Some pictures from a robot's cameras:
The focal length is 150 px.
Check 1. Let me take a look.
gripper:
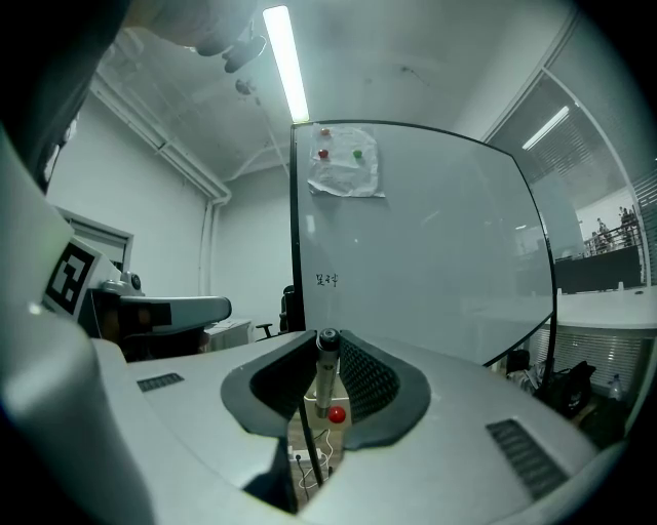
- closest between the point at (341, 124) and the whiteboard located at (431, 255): The whiteboard located at (431, 255)
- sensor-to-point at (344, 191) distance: 38 cm
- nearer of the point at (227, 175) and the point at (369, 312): The point at (369, 312)
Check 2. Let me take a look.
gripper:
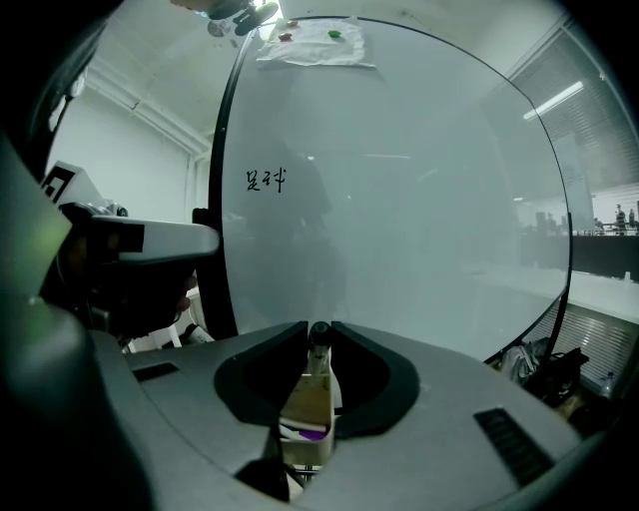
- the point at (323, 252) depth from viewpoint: 16 cm
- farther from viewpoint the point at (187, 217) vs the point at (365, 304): The point at (187, 217)
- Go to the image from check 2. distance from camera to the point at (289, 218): 16 cm
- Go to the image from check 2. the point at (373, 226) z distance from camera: 16 cm
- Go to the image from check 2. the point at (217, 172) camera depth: 16 cm
